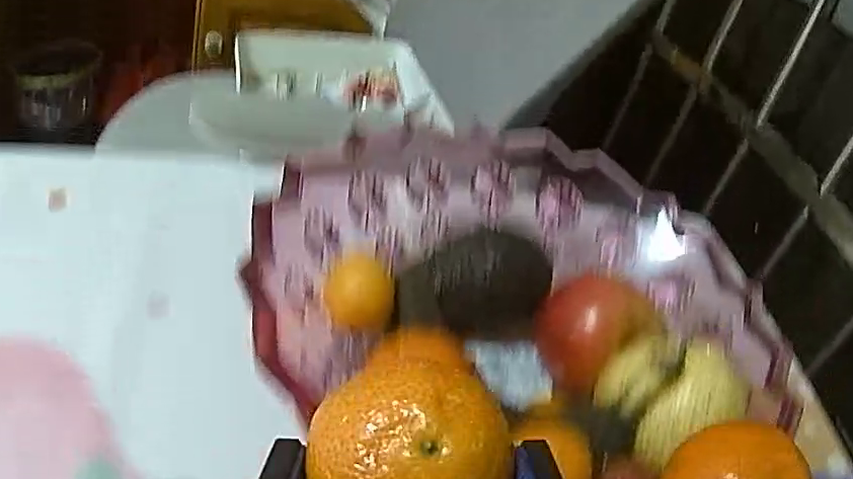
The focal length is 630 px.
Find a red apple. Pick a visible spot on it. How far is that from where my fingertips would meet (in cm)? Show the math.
Where the fingertips would meet: pixel (400, 464), depth ≈ 13.1 cm
Red apple: pixel (593, 315), depth ≈ 28.6 cm
Forward = object depth - fingertip depth = 28.6 - 13.1 = 15.5 cm
Right of the fingertips ≈ 9.1 cm
Down from the fingertips ≈ -2.8 cm
Distance = √(forward² + right² + down²) = √(15.5² + 9.1² + (-2.8)²) = 18.2 cm
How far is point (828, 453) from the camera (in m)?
0.340
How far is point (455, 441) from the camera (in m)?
0.105
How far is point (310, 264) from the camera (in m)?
0.285
